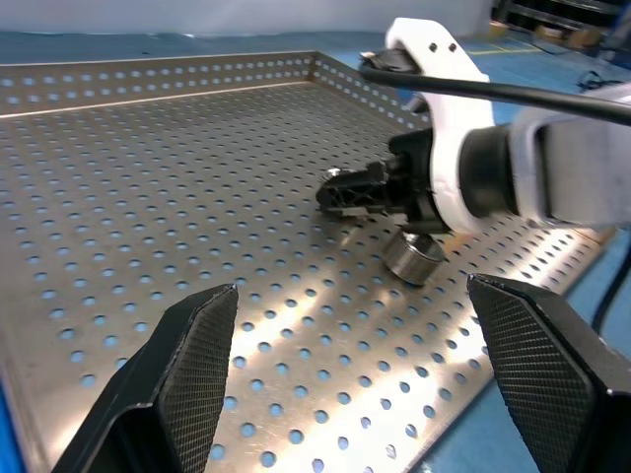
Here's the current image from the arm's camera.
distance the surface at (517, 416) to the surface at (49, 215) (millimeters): 271
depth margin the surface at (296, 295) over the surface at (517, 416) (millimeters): 156
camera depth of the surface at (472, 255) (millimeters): 300
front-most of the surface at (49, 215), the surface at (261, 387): surface at (261, 387)
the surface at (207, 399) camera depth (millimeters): 79
